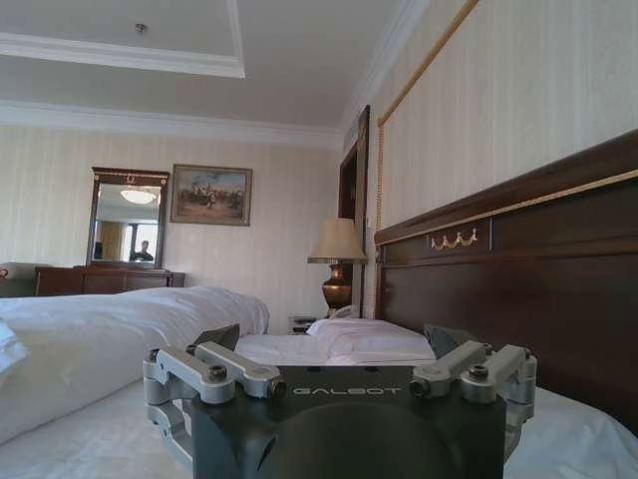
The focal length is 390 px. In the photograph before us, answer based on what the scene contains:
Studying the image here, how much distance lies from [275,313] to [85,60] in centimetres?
272.0

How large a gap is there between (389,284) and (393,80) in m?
1.283

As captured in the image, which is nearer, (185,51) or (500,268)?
(500,268)

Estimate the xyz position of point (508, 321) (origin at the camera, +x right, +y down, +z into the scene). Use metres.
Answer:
(0.535, 0.221, 1.065)

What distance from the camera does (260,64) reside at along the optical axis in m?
2.983

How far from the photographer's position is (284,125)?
13.560ft

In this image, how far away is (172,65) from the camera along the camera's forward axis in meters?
3.072

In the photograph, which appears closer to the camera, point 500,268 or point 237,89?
point 500,268

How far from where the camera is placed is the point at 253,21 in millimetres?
2491

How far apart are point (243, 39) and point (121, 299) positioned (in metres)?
2.108

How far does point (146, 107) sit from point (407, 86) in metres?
2.756

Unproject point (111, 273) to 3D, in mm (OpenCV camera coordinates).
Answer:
(-1766, 282, 3380)

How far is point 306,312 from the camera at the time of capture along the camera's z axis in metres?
3.997

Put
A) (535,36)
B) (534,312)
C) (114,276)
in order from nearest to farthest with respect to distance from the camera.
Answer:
1. (534,312)
2. (535,36)
3. (114,276)

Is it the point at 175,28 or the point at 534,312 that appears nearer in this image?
the point at 534,312

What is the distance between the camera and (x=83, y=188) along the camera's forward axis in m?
3.850

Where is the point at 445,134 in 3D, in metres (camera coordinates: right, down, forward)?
(0.553, -0.453, 1.642)

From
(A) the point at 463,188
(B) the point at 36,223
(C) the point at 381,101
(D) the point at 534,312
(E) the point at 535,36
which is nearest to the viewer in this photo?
(D) the point at 534,312

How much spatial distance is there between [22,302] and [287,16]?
2.171 m

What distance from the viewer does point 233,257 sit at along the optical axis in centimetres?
397.1

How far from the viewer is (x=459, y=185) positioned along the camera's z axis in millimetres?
1488

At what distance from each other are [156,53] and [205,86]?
454mm

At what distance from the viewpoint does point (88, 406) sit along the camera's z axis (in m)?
0.899
